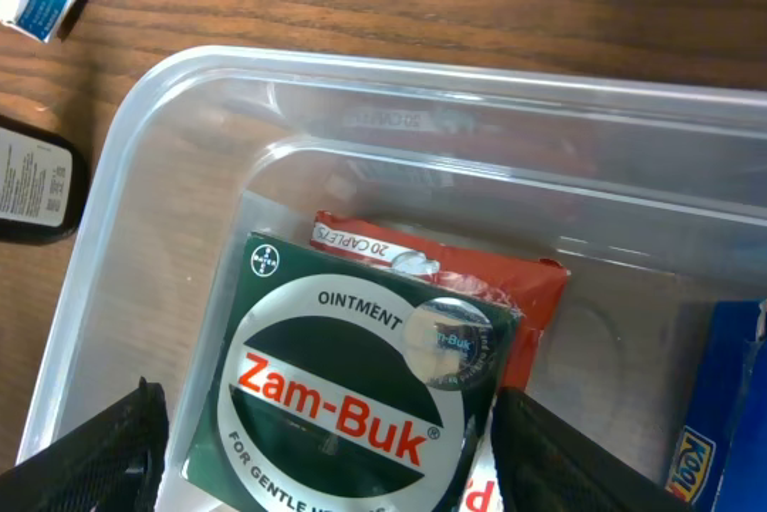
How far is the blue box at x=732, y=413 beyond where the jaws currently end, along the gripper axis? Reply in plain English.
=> 0.9 cm in the pointing direction.
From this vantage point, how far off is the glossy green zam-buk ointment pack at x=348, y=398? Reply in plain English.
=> Approximately 9.6 cm.
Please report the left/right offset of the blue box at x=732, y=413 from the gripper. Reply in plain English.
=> Roughly 9.3 cm right.
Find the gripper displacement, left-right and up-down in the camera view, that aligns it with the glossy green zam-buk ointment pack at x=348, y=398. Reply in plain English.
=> 0.4 cm right and 0.4 cm up, then it's aligned.
